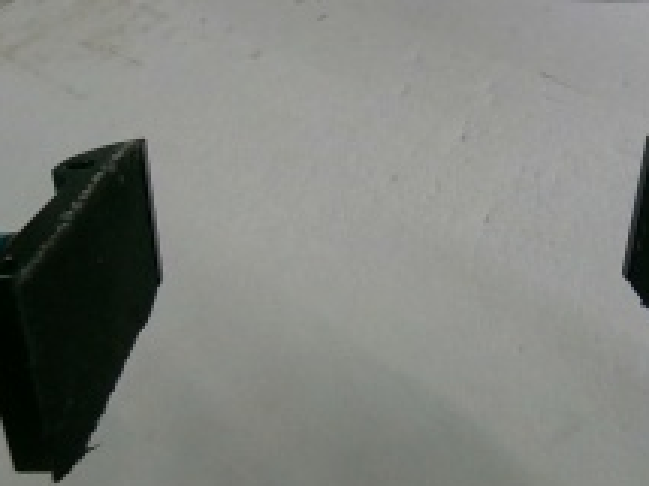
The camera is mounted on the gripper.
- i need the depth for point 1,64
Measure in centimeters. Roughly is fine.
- It's roughly 23 cm from the lens.
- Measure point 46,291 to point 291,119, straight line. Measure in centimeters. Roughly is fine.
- Somewhere around 13 cm.
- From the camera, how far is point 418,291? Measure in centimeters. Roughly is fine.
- Somewhere near 16 cm.
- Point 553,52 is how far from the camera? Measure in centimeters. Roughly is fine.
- Close to 22 cm.
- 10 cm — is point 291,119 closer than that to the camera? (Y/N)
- N
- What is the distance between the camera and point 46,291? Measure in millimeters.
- The depth is 77 mm.
